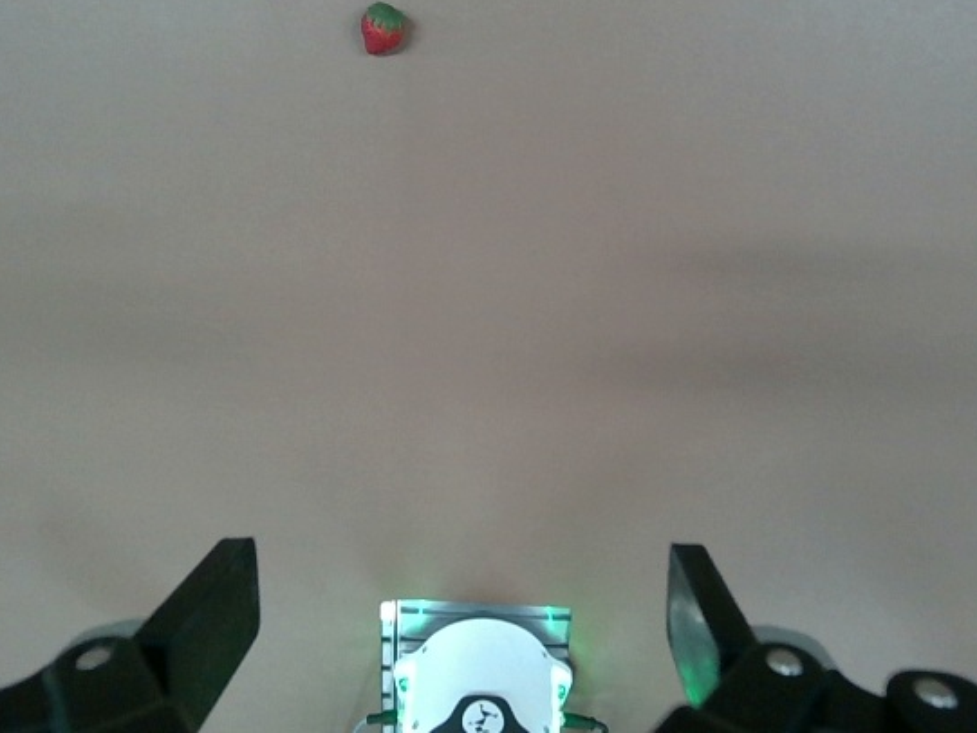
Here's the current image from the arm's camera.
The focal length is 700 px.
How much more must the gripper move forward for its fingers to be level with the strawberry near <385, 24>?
It's 15.0in.
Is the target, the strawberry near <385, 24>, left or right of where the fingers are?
left
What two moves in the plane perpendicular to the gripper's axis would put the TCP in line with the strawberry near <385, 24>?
Shift 3.2in to the left and 8.8in up.
